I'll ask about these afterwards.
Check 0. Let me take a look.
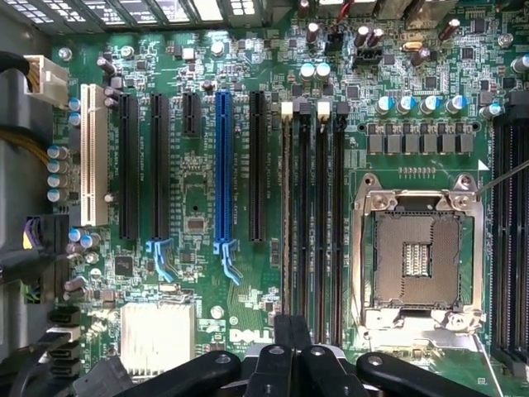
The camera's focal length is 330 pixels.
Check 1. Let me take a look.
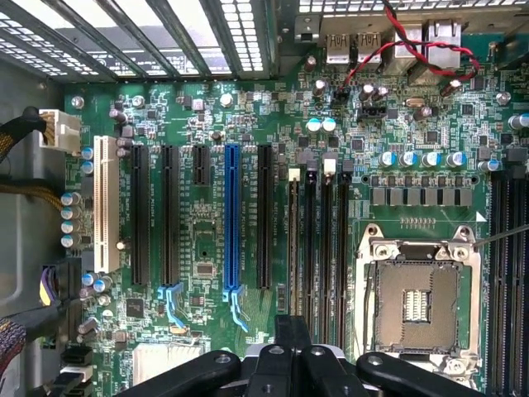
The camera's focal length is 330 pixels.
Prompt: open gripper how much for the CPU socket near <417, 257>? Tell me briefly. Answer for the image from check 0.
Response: Somewhere near 77 millimeters.

